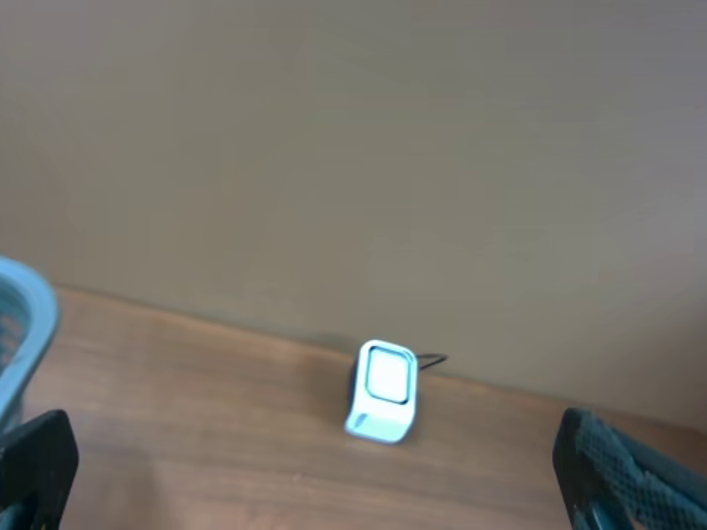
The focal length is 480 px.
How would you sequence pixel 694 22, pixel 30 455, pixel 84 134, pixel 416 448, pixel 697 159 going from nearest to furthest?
pixel 30 455
pixel 694 22
pixel 84 134
pixel 697 159
pixel 416 448

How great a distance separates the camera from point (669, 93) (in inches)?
22.64

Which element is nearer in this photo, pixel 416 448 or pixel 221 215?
pixel 221 215

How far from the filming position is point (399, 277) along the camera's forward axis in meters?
0.74

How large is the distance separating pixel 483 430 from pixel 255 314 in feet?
1.38

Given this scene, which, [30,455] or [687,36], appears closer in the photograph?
[30,455]

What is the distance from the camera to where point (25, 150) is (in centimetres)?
58.7

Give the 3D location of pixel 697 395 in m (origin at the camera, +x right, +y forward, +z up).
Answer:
(0.636, 0.928, -0.242)

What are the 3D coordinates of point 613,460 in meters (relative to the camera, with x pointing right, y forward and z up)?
(0.042, 0.079, -0.031)

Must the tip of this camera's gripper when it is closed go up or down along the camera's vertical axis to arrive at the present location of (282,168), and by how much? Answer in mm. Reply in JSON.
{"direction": "up", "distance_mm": 160}

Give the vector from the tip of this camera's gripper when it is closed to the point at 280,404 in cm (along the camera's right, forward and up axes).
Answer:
(-10.0, 60.1, -17.1)

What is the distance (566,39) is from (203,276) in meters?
0.56

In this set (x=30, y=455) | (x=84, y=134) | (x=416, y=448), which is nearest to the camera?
(x=30, y=455)

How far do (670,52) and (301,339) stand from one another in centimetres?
62.3

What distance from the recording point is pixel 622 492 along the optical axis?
79 millimetres

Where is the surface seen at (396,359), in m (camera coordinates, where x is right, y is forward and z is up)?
(0.064, 0.726, -0.143)

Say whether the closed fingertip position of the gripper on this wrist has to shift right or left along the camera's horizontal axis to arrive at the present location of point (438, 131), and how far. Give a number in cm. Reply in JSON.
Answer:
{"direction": "right", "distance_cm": 11.1}

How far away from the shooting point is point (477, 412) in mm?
821

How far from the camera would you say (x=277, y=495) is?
1.935ft

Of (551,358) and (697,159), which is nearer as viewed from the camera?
(697,159)

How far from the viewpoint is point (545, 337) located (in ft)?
2.71

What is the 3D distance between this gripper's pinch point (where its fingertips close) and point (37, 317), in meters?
0.34

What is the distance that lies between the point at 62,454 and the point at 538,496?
2.593 feet

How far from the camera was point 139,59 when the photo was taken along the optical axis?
528 mm

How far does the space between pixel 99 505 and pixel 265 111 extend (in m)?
0.49

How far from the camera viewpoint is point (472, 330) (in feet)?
2.66

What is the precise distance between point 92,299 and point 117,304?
0.04 m
